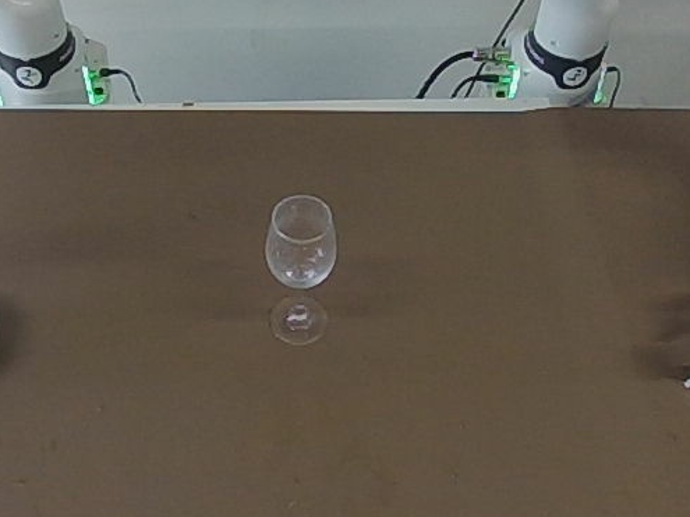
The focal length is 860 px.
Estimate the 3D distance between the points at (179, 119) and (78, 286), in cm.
31.1
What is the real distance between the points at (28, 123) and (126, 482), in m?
0.57
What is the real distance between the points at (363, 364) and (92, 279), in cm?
35.4
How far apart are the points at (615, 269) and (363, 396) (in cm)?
37.2
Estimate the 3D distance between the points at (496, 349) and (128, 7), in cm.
121.4
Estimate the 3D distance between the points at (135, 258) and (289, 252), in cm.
25.5
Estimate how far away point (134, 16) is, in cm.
185.2
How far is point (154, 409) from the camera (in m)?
0.97
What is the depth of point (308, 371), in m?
1.00
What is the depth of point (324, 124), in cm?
123.6
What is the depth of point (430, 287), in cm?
107.2
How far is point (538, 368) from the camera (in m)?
1.01
